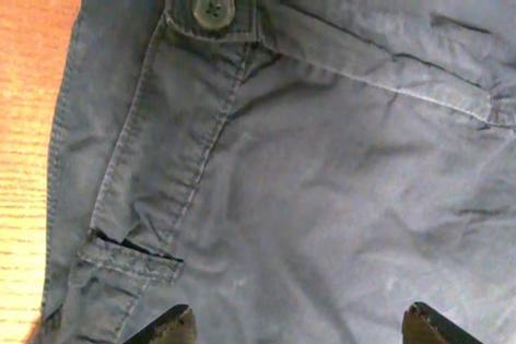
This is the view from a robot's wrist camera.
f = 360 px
Going by the image alone, is the navy fabric at pixel (339, 159) on the right or the left of the button at pixel (213, 21)? Answer: right
gripper goes 20 centimetres forward, fingertips past the navy fabric at pixel (339, 159)? Answer: yep
If the robot picked up the button at pixel (213, 21), which way would it have to carry it in the image to reach the navy fabric at pixel (339, 159), down or up? Answer: down
